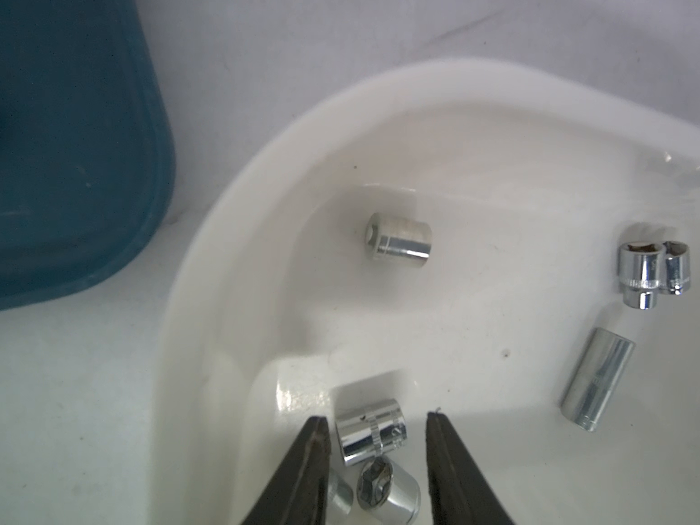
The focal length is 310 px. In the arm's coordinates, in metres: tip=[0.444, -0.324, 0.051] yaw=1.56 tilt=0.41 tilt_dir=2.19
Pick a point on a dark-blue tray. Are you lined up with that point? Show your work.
Dark-blue tray: pixel (60, 169)
Where the gripper would land: (343, 375)
Gap right in the picture ≈ -0.075 m
Gap up in the picture ≈ 0.073 m
Picture right, in the arm's axes = (cos(yaw), sin(yaw)) = (cos(1.56), sin(1.56)) = (0.011, 1.000)
Picture up, in the arm's axes = (-sin(yaw), cos(yaw)) = (-1.000, 0.011)
Move = gap right × picture right + gap up × picture up = -0.075 × (0.011, 1.000) + 0.073 × (-1.000, 0.011) = (-0.074, -0.074) m
Goal = tip + move = (0.444, -0.324) + (-0.074, -0.074) = (0.370, -0.398) m
Distance to move = √((-0.074)² + (-0.074)²) = 0.105 m
Lined up (within 0.02 m)? 0.105 ≥ 0.02, so no
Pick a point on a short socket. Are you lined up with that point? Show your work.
Short socket: pixel (398, 240)
Where the gripper would land: (343, 375)
Gap right in the picture ≈ 0.020 m
Gap up in the picture ≈ 0.050 m
Picture right, in the arm's axes = (cos(yaw), sin(yaw)) = (cos(1.56), sin(1.56)) = (0.011, 1.000)
Picture up, in the arm's axes = (-sin(yaw), cos(yaw)) = (-1.000, 0.011)
Move = gap right × picture right + gap up × picture up = 0.020 × (0.011, 1.000) + 0.050 × (-1.000, 0.011) = (-0.050, 0.021) m
Goal = tip + move = (0.444, -0.324) + (-0.050, 0.021) = (0.394, -0.303) m
Distance to move = √((-0.050)² + 0.021²) = 0.054 m
Lined up (within 0.02 m)? 0.054 ≥ 0.02, so no
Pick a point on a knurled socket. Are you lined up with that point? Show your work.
Knurled socket: pixel (371, 433)
Where the gripper would land: (343, 375)
Gap right in the picture ≈ 0.009 m
Gap up in the picture ≈ -0.021 m
Picture right, in the arm's axes = (cos(yaw), sin(yaw)) = (cos(1.56), sin(1.56)) = (0.011, 1.000)
Picture up, in the arm's axes = (-sin(yaw), cos(yaw)) = (-1.000, 0.011)
Move = gap right × picture right + gap up × picture up = 0.009 × (0.011, 1.000) + (-0.021) × (-1.000, 0.011) = (0.021, 0.009) m
Goal = tip + move = (0.444, -0.324) + (0.021, 0.009) = (0.465, -0.315) m
Distance to move = √(0.021² + 0.009²) = 0.023 m
Lined up (within 0.02 m)? 0.023 ≥ 0.02, so no
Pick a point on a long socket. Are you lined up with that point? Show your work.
Long socket: pixel (597, 379)
Where the gripper would land: (343, 375)
Gap right in the picture ≈ 0.127 m
Gap up in the picture ≈ -0.022 m
Picture right, in the arm's axes = (cos(yaw), sin(yaw)) = (cos(1.56), sin(1.56)) = (0.011, 1.000)
Picture up, in the arm's axes = (-sin(yaw), cos(yaw)) = (-1.000, 0.011)
Move = gap right × picture right + gap up × picture up = 0.127 × (0.011, 1.000) + (-0.022) × (-1.000, 0.011) = (0.023, 0.127) m
Goal = tip + move = (0.444, -0.324) + (0.023, 0.127) = (0.467, -0.197) m
Distance to move = √(0.023² + 0.127²) = 0.129 m
Lined up (within 0.02 m)? 0.129 ≥ 0.02, so no
